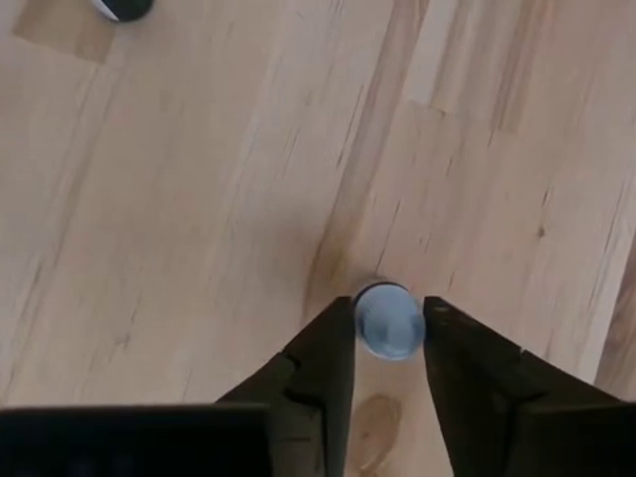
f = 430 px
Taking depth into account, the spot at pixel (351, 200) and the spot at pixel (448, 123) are 42 mm apart.
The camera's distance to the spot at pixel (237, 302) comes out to 141 mm.
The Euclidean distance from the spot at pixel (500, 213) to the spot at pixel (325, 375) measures 98 mm.
